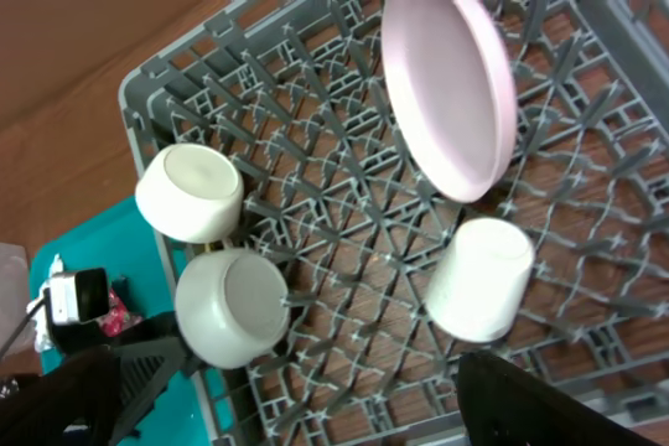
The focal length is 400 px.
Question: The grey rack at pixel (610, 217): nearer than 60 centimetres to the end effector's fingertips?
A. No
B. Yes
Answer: B

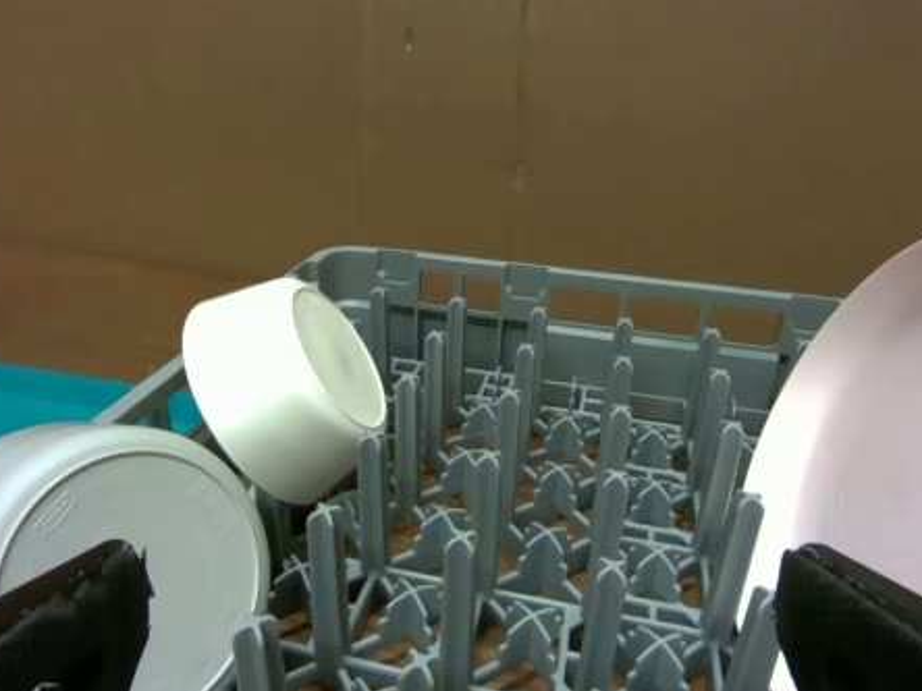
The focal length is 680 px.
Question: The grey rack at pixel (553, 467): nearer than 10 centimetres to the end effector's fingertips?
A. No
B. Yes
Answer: A

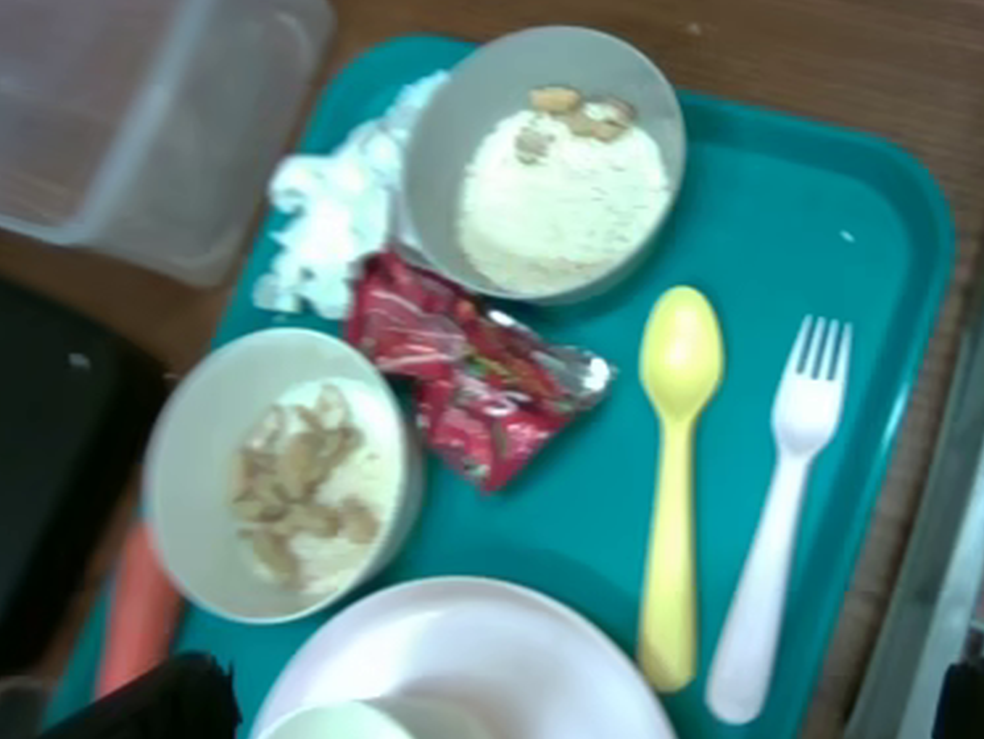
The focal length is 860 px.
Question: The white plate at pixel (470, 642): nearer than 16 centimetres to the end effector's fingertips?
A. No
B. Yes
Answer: A

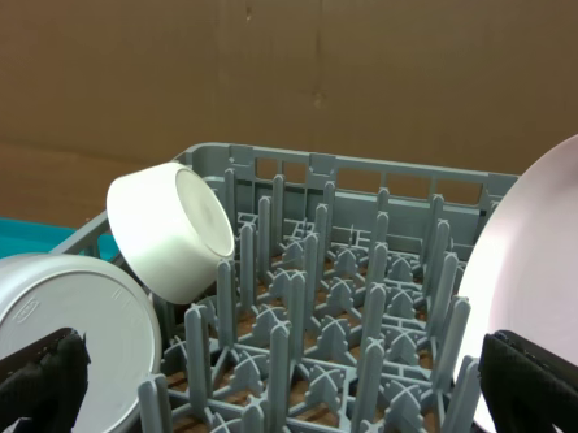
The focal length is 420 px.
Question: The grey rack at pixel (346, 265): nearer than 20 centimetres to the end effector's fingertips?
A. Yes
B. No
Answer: B

